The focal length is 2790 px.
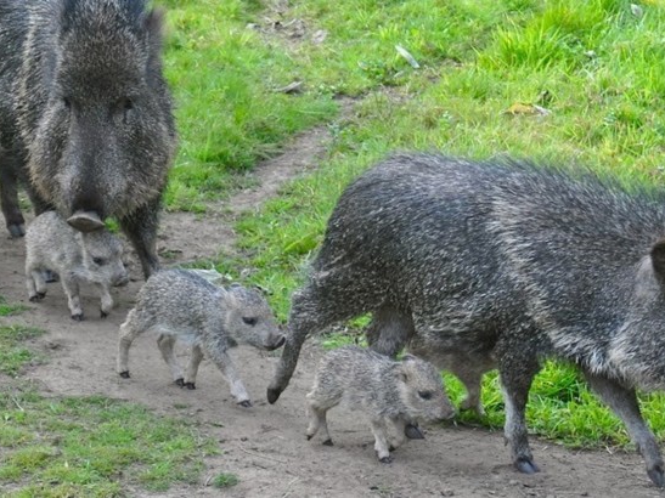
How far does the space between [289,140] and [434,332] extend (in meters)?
8.93

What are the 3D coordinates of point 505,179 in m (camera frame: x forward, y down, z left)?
(12.25, -0.31, -0.76)

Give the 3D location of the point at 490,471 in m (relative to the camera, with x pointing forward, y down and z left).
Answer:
(11.68, 0.93, -0.66)

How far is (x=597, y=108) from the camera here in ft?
60.8

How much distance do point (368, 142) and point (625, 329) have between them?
8480 mm

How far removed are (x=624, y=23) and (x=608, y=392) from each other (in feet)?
30.7

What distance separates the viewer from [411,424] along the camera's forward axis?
487 inches

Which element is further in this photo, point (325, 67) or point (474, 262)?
point (325, 67)

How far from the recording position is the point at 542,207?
11.8 meters

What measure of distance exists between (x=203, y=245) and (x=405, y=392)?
20.0ft

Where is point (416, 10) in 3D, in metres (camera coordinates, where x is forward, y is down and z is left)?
(23.65, -2.02, -0.71)

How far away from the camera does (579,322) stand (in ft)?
36.8

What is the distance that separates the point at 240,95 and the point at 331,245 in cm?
899

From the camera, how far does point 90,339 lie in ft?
48.0

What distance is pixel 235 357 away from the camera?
47.8 ft

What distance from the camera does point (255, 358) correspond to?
576 inches

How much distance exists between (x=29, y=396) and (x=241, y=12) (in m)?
13.1

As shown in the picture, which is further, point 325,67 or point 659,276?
point 325,67

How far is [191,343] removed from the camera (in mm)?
13250

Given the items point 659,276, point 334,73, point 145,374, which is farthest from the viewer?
point 334,73

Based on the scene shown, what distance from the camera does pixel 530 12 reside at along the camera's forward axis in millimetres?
21959

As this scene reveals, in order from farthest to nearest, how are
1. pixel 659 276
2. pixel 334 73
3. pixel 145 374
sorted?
pixel 334 73, pixel 145 374, pixel 659 276

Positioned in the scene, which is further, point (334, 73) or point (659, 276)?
point (334, 73)
